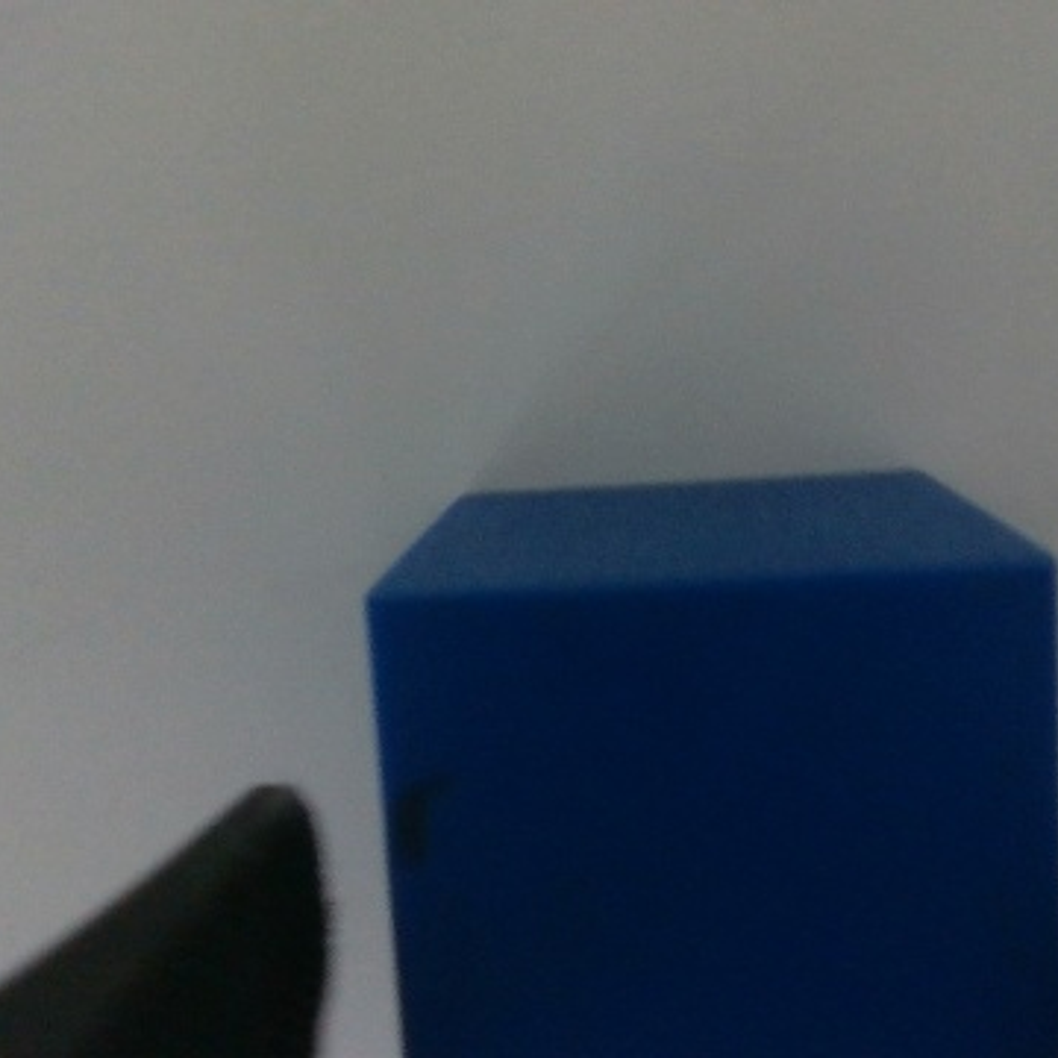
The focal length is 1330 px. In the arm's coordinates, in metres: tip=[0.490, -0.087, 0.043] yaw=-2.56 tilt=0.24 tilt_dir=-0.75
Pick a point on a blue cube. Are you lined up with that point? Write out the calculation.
Blue cube: pixel (715, 762)
Where the gripper would land: (701, 880)
Gap right in the image ~ 0.001 m
Gap up in the image ~ 0.014 m
Image right, in the arm's axes = (cos(yaw), sin(yaw)) = (cos(-2.56), sin(-2.56)) = (-0.836, -0.549)
Image up, in the arm's axes = (-sin(yaw), cos(yaw)) = (0.549, -0.836)
Move = gap right * image right + gap up * image up = 0.001 * (-0.836, -0.549) + 0.014 * (0.549, -0.836) = (0.007, -0.012) m
Target = tip + move = (0.490, -0.087) + (0.007, -0.012) = (0.497, -0.099) m
Distance to move = sqrt(0.007**2 + (-0.012)**2) = 0.014 m
Lined up (within 0.02 m)? 0.014 < 0.02, so yes
